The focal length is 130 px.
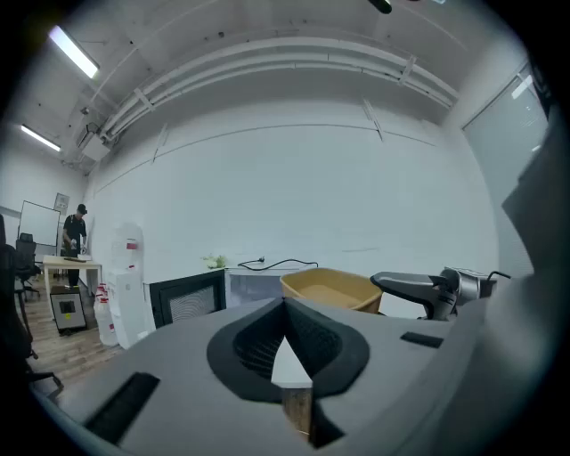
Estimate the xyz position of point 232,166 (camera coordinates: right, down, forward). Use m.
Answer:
(-0.488, -0.557, 1.113)

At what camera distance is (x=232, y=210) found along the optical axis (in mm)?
1031

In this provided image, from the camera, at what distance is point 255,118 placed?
3.992ft

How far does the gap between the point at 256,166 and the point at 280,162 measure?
0.664ft

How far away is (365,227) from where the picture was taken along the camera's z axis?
91.4cm

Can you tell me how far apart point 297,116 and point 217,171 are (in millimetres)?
996

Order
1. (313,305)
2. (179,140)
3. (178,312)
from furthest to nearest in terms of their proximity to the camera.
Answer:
(179,140) → (178,312) → (313,305)

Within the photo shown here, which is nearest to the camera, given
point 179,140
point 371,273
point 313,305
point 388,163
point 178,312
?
point 313,305

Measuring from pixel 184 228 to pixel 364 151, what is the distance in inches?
70.26

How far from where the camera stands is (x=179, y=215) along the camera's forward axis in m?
1.089

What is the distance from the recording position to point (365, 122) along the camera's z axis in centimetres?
110.6

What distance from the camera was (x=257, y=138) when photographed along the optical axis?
1.151 m

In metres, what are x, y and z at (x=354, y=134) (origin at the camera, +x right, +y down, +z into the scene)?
(0.677, -0.916, 1.078)

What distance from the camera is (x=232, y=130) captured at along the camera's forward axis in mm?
1210

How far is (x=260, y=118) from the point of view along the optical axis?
1206mm

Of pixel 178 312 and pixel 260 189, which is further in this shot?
pixel 260 189

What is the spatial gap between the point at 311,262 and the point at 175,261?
118.1 centimetres

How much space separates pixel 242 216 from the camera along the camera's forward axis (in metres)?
1.012

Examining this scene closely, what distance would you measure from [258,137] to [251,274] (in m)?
1.234

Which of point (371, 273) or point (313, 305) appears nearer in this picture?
point (313, 305)

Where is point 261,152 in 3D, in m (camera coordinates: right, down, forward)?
(-0.220, -0.683, 1.112)

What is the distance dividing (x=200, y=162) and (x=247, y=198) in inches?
28.65

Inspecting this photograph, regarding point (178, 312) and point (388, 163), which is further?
point (388, 163)
